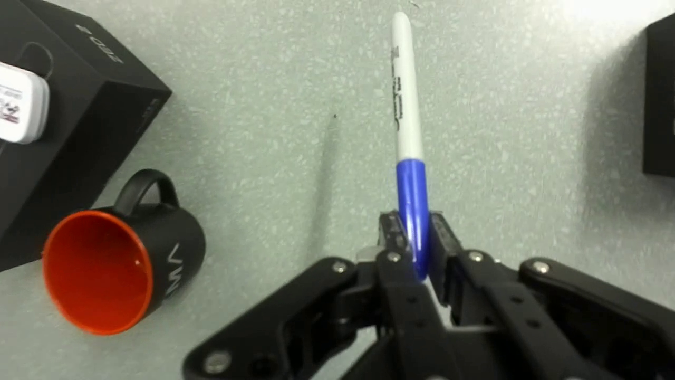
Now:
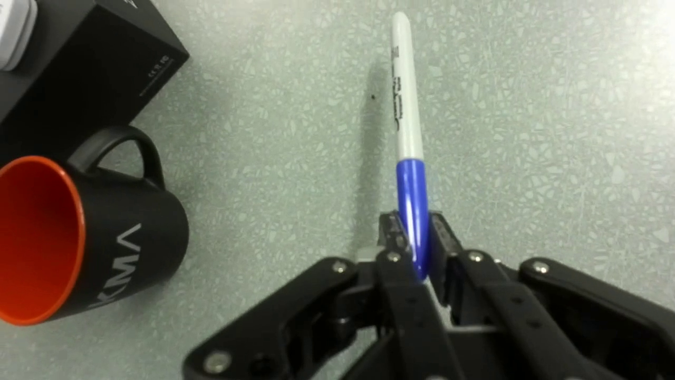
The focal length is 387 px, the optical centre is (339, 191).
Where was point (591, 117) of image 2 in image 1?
[488, 119]
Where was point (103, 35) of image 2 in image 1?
[109, 98]
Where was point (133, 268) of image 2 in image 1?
[179, 276]
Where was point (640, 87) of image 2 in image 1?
[517, 96]
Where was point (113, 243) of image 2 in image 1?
[166, 263]
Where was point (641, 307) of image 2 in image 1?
on the gripper
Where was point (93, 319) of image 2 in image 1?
hidden
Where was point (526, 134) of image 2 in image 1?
[448, 135]
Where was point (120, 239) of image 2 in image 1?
[170, 259]
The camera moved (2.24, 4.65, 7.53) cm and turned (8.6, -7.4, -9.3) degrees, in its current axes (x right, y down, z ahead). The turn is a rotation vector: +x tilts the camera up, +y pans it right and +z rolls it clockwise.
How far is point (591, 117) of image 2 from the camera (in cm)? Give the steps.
In image 1: (488, 119)
Lens distortion: small
Without the rotation = (488, 119) rotated by (-8.6, 7.4, 9.3) degrees = (552, 205)
Disparity in y = 205 - 117 = 88 px
Pixels from centre = 205 - 191 = 14 px
Depth = (focal length * move down - pixels from centre * move ahead) / disparity = (387 * 4.65 - 14 * 7.53) / 88 = (1799.55 - 105.42) / 88 = 1694.13 / 88 = 19.3 cm
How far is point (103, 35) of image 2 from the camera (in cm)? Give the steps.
In image 1: (109, 98)
Lens distortion: small
Without the rotation = (109, 98) rotated by (-8.6, 7.4, 9.3) degrees = (189, 133)
Disparity in y = 133 - 35 = 98 px
Pixels from centre = 133 - 191 = -58 px
Depth = (focal length * move down - pixels from centre * move ahead) / disparity = (387 * 4.65 - (-58) * 7.53) / 98 = (1799.55 - (-436.74)) / 98 = 2236.29 / 98 = 22.8 cm
